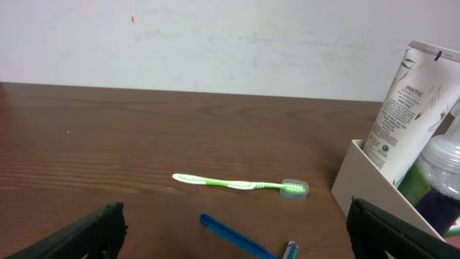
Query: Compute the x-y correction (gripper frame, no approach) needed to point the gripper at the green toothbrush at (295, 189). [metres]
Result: Go 0.085 m right and 0.137 m down.
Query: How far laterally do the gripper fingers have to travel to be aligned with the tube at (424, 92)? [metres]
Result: 0.179 m right, approximately.
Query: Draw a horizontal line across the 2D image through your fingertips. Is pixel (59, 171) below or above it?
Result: In the 2D image, pixel (59, 171) is above the fingertips.
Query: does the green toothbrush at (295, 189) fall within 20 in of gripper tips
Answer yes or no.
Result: Yes
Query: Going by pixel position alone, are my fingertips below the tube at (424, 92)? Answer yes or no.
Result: Yes.
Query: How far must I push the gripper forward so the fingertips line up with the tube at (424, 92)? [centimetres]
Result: Roughly 13.7 cm ahead of the tips.
